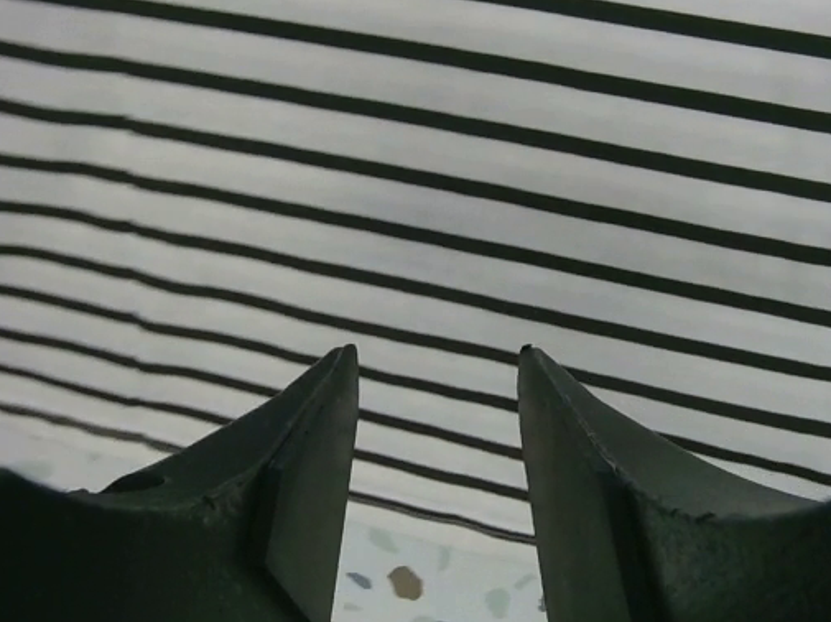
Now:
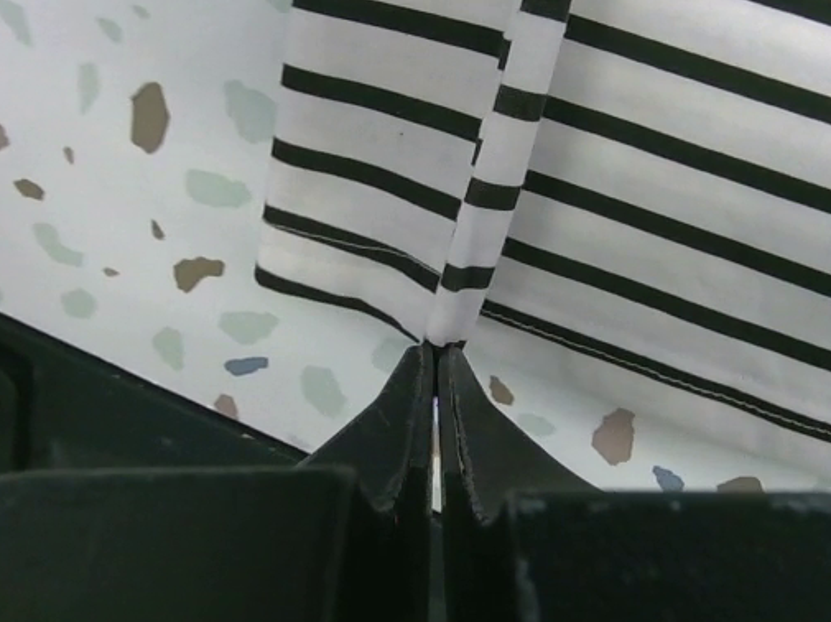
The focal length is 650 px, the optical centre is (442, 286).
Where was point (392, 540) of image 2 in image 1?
on the gripper
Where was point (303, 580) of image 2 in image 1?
on the gripper
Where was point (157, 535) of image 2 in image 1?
on the gripper
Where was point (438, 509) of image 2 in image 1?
on the gripper
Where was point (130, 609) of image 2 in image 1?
on the gripper
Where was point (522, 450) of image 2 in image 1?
on the gripper
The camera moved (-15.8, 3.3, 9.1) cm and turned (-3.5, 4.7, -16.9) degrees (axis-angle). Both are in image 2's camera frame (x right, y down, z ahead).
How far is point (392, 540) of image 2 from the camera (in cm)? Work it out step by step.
Match in image 1: it moves with the camera, so can't triangulate
Depth by eye ~ 4.4 cm
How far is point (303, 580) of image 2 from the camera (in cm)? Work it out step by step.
Match in image 1: it moves with the camera, so can't triangulate
Depth by eye ~ 3.0 cm
